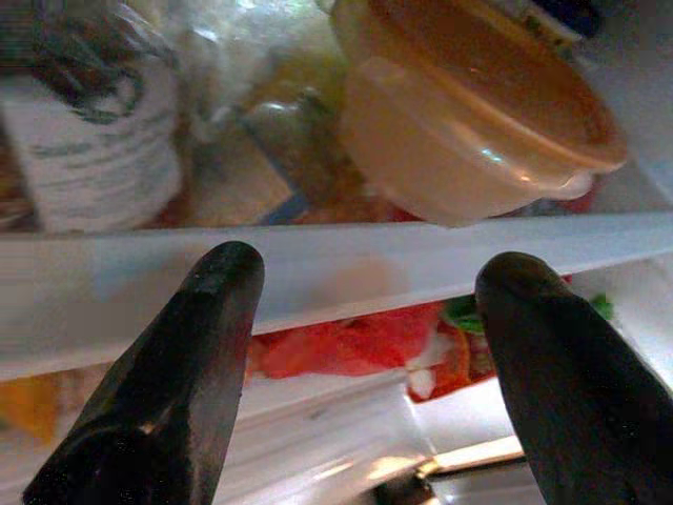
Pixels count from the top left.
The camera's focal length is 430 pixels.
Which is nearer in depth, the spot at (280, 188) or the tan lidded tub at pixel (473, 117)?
The nearer one is the tan lidded tub at pixel (473, 117).

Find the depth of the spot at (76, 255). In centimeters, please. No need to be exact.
Close to 10 cm.

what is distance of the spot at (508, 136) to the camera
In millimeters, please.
The depth is 117 mm.

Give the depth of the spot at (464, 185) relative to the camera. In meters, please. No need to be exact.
Depth: 0.14 m.

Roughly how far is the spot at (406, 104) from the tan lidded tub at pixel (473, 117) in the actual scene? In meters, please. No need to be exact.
approx 0.02 m

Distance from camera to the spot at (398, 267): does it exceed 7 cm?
yes

